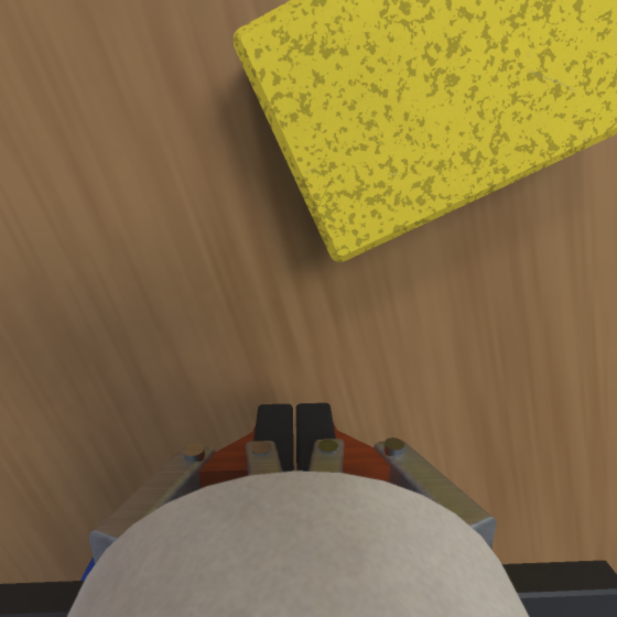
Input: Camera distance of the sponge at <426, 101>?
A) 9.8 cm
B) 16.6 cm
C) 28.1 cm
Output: A)
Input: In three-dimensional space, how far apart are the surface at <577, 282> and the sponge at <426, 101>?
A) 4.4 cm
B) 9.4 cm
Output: B)
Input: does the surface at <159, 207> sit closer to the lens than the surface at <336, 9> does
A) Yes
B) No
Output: B)
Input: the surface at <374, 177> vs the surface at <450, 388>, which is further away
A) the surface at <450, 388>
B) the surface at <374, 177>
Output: A)
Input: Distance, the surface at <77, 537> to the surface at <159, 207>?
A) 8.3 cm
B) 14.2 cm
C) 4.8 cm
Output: B)
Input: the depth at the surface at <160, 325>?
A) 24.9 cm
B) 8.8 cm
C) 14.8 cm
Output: C)
